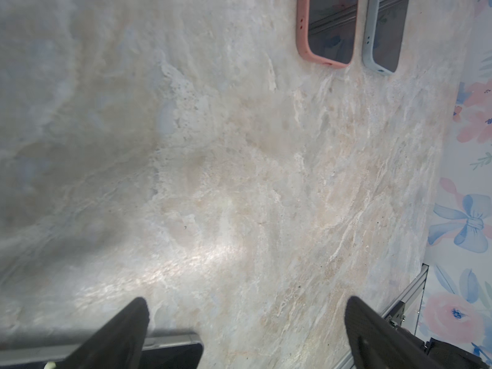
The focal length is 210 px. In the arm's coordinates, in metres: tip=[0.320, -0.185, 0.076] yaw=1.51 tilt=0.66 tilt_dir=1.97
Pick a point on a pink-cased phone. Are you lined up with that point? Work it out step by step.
Pink-cased phone: pixel (308, 55)
Spot straight below the gripper: (191, 249)
Gap right in the picture ~ 0.104 m
Gap up in the picture ~ 0.138 m
Picture right, in the arm's axes = (cos(yaw), sin(yaw)) = (cos(1.51), sin(1.51)) = (0.061, 0.998)
Picture up, in the arm's axes = (-sin(yaw), cos(yaw)) = (-0.998, 0.061)
Move = gap right * picture right + gap up * picture up = 0.104 * (0.061, 0.998) + 0.138 * (-0.998, 0.061) = (-0.131, 0.112) m
Goal = tip + move = (0.320, -0.185) + (-0.131, 0.112) = (0.189, -0.073) m
Distance to move = sqrt((-0.131)**2 + 0.112**2) = 0.172 m
Lined up (within 0.02 m)? 0.172 >= 0.02, so no
